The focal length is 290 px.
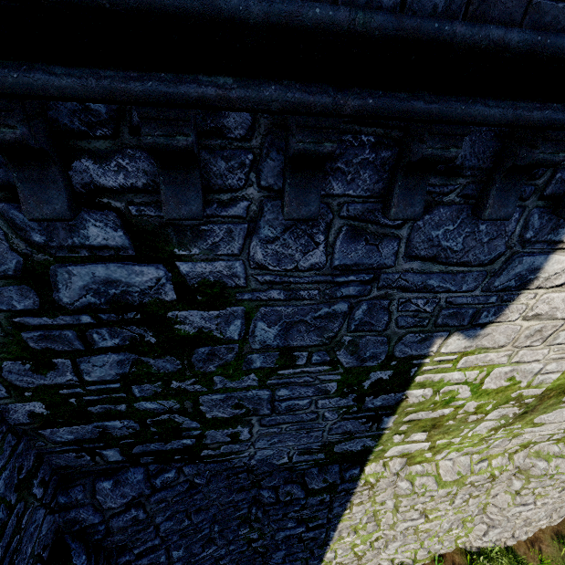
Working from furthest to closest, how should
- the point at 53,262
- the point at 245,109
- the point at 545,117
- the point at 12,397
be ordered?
the point at 12,397
the point at 53,262
the point at 545,117
the point at 245,109

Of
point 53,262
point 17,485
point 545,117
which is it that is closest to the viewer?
point 545,117

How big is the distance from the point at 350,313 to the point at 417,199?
159cm

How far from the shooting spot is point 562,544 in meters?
10.2

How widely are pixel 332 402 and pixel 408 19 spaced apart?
15.9ft

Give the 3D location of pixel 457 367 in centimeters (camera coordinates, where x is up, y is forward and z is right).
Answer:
(-142, 486, 294)

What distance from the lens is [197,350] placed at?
369 centimetres

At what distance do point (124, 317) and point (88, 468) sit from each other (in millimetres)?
3794

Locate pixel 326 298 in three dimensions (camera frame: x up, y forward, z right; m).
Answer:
(-0.20, 3.48, 0.52)

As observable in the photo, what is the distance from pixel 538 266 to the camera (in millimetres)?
3685

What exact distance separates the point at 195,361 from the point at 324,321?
5.76 feet

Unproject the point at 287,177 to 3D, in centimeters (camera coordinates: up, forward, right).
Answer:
(87, 242, 5)

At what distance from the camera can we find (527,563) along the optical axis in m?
9.70

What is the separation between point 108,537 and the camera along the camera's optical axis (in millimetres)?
5485

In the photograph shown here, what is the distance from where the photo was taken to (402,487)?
292 inches

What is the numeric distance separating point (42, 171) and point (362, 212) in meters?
2.63

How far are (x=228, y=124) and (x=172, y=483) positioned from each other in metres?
6.21

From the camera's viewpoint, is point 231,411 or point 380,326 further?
point 231,411

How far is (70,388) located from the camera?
149 inches

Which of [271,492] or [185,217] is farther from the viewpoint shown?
[271,492]

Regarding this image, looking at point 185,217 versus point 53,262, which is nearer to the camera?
point 185,217

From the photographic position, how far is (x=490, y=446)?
746 centimetres

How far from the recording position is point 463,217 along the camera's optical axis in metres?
3.07
